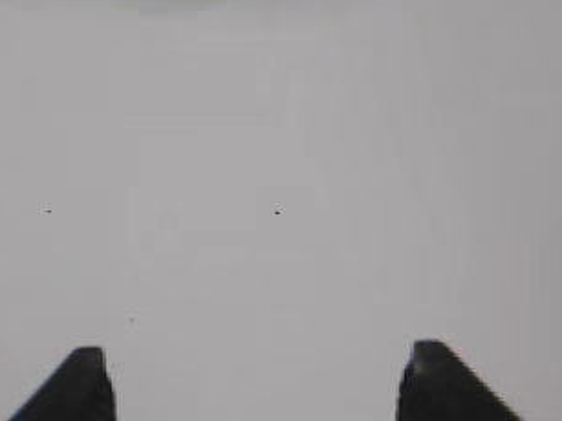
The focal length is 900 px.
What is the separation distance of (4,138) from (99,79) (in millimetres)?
56

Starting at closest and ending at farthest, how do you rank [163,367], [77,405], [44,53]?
[77,405] → [163,367] → [44,53]

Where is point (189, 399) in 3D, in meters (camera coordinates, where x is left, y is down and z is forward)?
(0.035, 0.073, 0.350)

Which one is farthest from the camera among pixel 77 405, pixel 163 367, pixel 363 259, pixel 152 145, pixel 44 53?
pixel 44 53

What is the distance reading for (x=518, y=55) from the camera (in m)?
0.457

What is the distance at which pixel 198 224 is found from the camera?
39.7 centimetres

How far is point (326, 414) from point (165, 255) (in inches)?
3.85

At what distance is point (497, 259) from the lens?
388 mm

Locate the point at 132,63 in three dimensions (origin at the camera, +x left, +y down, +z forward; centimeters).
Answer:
(7.6, -7.5, 45.4)

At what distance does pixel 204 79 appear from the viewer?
1.468ft

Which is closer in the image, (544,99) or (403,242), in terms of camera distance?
(403,242)

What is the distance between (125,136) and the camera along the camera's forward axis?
425 millimetres

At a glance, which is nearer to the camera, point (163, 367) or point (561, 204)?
point (163, 367)

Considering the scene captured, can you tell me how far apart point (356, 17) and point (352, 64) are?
1.38 inches

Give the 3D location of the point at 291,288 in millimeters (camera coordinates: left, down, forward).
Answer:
(-5, 33, 379)

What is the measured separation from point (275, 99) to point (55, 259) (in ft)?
0.434

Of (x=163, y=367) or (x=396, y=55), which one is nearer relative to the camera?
(x=163, y=367)

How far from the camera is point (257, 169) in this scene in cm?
41.5

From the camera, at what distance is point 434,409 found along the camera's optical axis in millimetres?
99

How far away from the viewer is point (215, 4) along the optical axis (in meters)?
0.479

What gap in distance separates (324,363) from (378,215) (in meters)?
0.076

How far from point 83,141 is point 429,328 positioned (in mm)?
182

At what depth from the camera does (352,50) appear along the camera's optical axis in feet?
1.508
